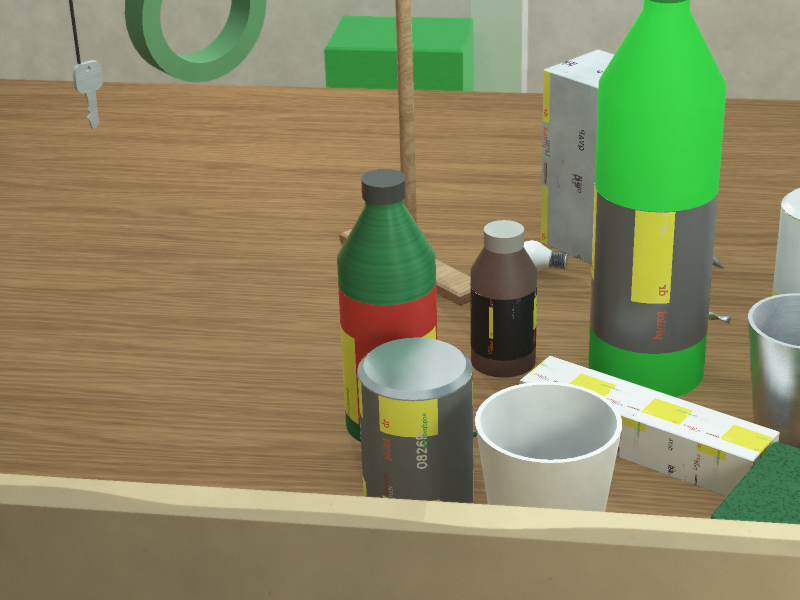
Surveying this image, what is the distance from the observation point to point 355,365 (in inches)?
42.45

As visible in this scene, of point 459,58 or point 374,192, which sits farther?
point 459,58

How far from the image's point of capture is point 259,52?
3.81 m

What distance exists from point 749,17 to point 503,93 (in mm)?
2092

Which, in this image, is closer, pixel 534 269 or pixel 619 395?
pixel 619 395

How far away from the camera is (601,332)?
1.14 m

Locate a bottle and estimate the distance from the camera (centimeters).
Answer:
(382, 281), 103.5 centimeters

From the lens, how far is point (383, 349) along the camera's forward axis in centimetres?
100.6

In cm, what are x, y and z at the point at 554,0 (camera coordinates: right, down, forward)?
(36.6, -71.0, 365.5)

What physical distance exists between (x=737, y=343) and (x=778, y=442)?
0.658 feet

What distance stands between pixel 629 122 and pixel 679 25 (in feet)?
0.24

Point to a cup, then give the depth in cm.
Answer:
(548, 436), 98.2 cm

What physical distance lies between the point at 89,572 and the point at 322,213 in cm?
84.0

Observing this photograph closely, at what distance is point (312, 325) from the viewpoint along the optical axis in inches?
49.55

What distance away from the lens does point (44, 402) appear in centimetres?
116.7

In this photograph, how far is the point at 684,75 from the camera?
3.394 feet

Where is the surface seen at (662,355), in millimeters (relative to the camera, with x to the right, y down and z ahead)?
(192, 41, 1128)

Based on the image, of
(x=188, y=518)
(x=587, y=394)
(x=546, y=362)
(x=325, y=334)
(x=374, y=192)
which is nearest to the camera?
(x=188, y=518)

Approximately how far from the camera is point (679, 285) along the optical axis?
1.10 m
